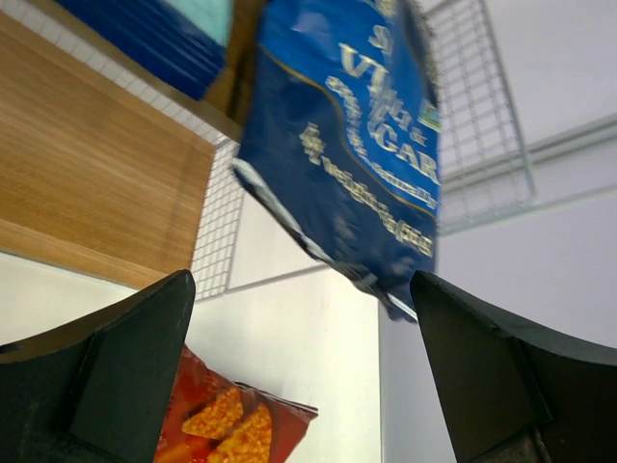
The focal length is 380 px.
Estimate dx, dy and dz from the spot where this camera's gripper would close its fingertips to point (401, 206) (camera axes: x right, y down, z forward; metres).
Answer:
(0.040, -0.031, 0.007)

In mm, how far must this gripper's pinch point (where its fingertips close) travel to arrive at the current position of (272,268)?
341

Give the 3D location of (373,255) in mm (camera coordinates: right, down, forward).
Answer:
(23, 7, 139)

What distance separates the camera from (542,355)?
7.2 cm

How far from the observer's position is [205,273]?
40.3cm

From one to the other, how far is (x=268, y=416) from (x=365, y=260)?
0.870 ft

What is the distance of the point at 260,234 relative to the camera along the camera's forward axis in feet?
1.59

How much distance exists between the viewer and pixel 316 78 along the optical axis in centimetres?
11.6

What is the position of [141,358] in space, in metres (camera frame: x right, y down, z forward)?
(-0.046, 0.034, 0.102)

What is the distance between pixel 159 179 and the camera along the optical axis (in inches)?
14.92

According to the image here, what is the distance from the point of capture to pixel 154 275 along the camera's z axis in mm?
350

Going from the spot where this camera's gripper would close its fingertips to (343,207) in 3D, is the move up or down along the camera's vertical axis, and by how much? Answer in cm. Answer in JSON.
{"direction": "up", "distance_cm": 2.8}

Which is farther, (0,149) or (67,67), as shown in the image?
(67,67)

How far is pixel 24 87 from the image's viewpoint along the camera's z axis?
11.98 inches

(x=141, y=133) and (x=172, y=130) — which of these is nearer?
(x=141, y=133)

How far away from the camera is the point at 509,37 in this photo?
457 mm

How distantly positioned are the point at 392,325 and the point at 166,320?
60.2 cm

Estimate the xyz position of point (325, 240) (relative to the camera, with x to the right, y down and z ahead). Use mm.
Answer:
(5, 2, 118)

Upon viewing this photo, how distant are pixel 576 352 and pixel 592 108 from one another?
643mm

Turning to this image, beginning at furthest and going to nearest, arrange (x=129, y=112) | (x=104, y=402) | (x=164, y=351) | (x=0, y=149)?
(x=129, y=112), (x=0, y=149), (x=164, y=351), (x=104, y=402)

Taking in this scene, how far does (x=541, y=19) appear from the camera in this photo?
436 millimetres

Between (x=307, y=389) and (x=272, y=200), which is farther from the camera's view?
(x=307, y=389)

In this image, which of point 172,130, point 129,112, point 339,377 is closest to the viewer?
point 129,112

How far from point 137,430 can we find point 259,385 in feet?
1.13

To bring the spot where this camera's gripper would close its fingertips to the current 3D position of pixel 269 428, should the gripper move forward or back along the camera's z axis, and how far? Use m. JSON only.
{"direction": "forward", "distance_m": 0.187}

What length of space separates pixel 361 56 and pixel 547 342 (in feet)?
0.35

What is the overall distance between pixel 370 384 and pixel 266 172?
56.1cm
